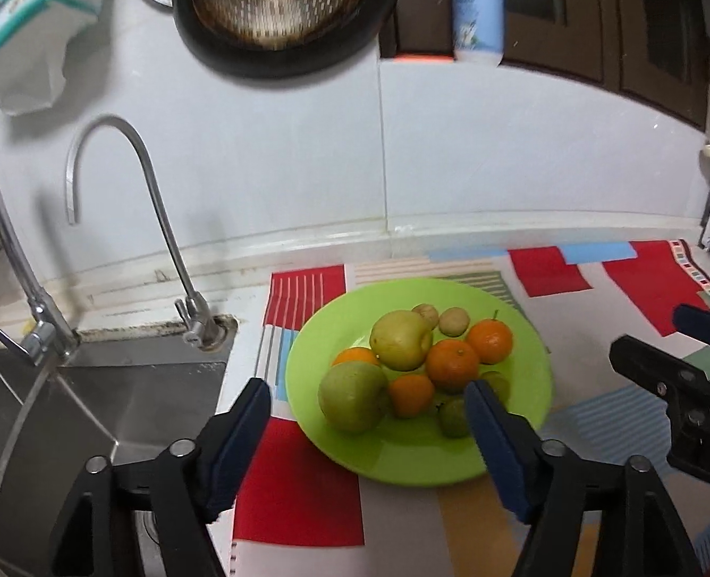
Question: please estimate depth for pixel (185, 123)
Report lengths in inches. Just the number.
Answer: 11.7

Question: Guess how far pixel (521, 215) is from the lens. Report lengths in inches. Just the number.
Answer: 15.4

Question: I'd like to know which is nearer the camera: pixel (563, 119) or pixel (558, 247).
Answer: pixel (563, 119)

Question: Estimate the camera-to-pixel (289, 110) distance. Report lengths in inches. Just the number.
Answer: 12.0

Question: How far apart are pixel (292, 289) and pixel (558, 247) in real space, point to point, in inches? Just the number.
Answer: 14.0

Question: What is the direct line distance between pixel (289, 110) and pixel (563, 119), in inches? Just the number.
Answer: 13.1

